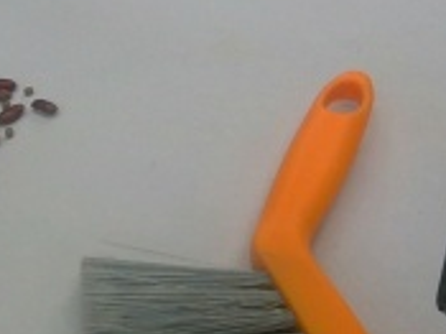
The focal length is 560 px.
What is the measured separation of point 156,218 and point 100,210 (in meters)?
0.023

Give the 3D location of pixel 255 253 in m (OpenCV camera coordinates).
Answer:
(0.011, 0.029, 0.188)

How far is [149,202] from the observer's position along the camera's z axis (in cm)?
22.0

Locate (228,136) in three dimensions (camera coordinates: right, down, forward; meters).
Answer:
(0.001, -0.013, 0.249)

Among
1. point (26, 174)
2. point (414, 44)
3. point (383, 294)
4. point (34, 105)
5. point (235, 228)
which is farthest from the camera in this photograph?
point (414, 44)

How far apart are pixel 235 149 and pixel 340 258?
0.069m

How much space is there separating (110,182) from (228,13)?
0.479 feet

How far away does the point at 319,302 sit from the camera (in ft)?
0.554

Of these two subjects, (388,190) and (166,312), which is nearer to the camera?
(166,312)

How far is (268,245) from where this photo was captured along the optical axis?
0.609ft

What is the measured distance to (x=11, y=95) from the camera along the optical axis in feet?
0.892

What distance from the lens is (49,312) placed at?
0.182 metres

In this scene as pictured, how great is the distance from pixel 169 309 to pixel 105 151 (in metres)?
0.092

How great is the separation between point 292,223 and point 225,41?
144 mm

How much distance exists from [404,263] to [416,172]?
48 millimetres

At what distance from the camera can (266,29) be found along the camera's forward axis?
1.035 ft

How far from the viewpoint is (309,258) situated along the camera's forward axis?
0.182 metres

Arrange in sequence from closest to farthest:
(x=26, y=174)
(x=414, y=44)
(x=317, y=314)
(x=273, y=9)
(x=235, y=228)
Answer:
(x=317, y=314) < (x=235, y=228) < (x=26, y=174) < (x=414, y=44) < (x=273, y=9)

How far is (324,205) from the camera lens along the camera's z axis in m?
0.204

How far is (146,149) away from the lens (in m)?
0.244

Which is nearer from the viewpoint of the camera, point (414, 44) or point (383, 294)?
point (383, 294)

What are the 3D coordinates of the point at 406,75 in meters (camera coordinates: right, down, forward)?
(0.085, -0.042, 0.281)

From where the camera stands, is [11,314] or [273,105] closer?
[11,314]
